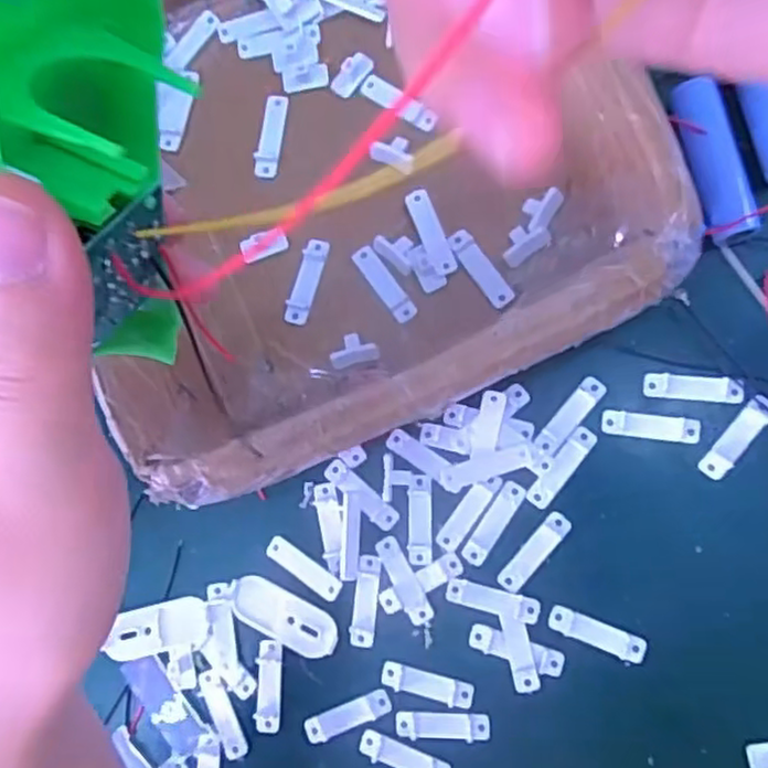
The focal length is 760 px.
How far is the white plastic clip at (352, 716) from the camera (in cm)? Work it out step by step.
Opposite edges: (306, 735), (389, 699)
Real size ~ 3.7 cm
Apparent size = sqrt((389 - 306)**2 + (735 - 699)**2) = 90 px
Distance = focal length * real size / apparent size = 760 * 3.7 / 90 = 31.2 cm
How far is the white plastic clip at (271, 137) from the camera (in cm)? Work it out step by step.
Opposite edges: (278, 95), (263, 179)
Real size ~ 3.7 cm
Apparent size = sqrt((278 - 263)**2 + (179 - 95)**2) = 85 px
Distance = focal length * real size / apparent size = 760 * 3.7 / 85 = 33.1 cm
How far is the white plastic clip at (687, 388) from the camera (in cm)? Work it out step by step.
Opposite edges: (642, 385), (744, 391)
Real size ~ 4.0 cm
Apparent size = sqrt((744 - 642)**2 + (391 - 385)**2) = 102 px
Distance = focal length * real size / apparent size = 760 * 4.0 / 102 = 29.8 cm
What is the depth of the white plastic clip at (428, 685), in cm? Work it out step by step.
Opposite edges: (381, 673), (473, 699)
Real size ~ 3.8 cm
Apparent size = sqrt((473 - 381)**2 + (699 - 673)**2) = 96 px
Distance = focal length * real size / apparent size = 760 * 3.8 / 96 = 30.1 cm
